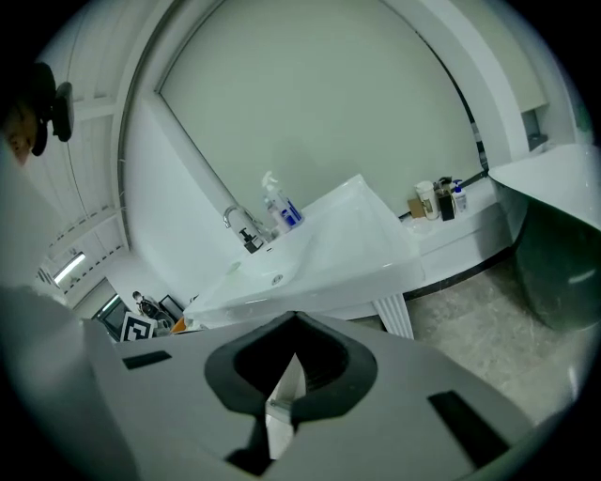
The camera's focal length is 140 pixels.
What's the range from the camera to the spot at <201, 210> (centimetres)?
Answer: The spot at <201, 210> sits about 84.3 centimetres away.
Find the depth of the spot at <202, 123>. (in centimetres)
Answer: I'd say 68.4 centimetres.
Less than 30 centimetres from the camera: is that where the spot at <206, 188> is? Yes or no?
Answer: No
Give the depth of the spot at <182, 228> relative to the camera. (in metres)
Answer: Somewhere near 1.021 metres.
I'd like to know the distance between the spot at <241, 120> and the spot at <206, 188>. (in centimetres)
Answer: ~46.9 centimetres
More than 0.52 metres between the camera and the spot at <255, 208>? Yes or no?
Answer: Yes
